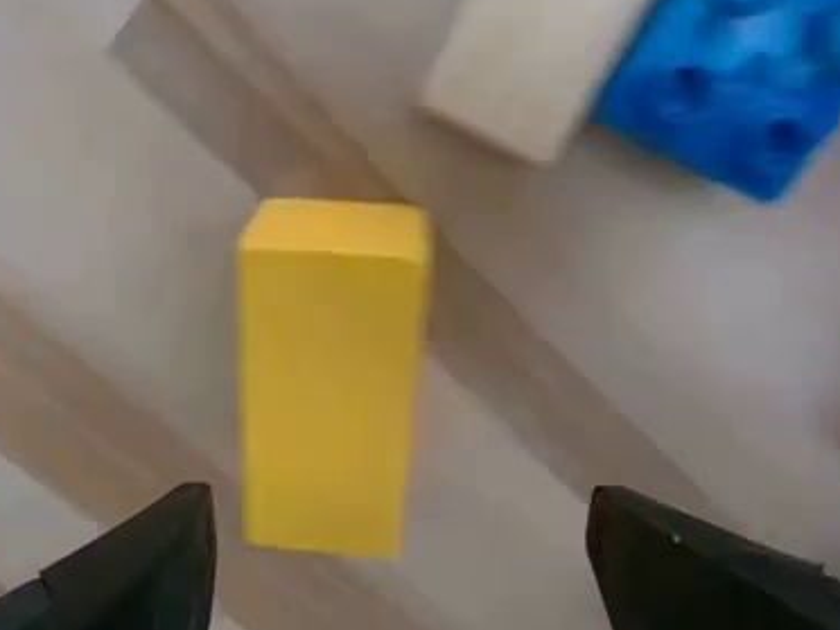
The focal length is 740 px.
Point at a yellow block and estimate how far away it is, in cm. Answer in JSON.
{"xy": [333, 375], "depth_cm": 12.5}
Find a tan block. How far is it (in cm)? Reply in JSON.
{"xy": [536, 62], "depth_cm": 11.1}
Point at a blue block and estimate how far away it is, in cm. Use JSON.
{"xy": [762, 71], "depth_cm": 10.3}
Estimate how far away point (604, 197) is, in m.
0.133
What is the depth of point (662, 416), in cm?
15.4
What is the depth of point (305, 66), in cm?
12.7
